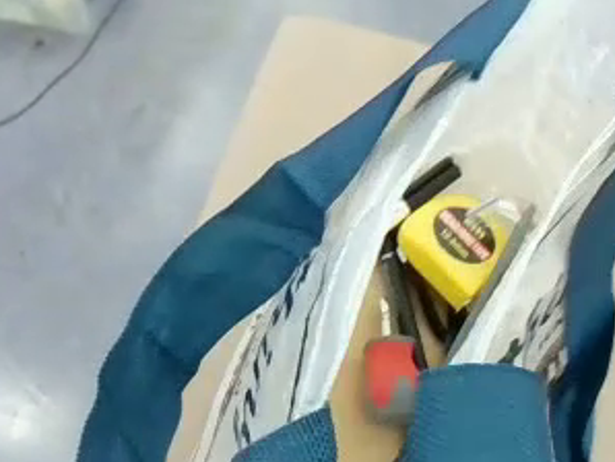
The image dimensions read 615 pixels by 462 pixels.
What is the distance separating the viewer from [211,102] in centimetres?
153.5

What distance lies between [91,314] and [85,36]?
646 mm

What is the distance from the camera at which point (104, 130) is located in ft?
5.01

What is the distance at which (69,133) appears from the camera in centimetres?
153.2

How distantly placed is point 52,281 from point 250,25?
0.68 m

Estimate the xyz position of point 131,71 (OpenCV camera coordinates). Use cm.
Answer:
(-38.3, -35.0, 157.4)

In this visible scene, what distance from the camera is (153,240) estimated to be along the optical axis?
56.63 inches

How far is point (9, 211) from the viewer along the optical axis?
148.1 centimetres

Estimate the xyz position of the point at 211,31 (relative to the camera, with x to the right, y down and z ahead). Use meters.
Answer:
(-0.212, -0.437, 1.595)

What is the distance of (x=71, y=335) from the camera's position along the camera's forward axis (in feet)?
4.54

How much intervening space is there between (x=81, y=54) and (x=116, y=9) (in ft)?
0.44

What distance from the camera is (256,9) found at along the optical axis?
63.39 inches

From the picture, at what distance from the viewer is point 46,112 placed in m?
1.55

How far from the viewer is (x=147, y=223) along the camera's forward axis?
145.0 centimetres

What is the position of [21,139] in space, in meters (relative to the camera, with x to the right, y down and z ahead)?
(-0.617, -0.206, 1.537)
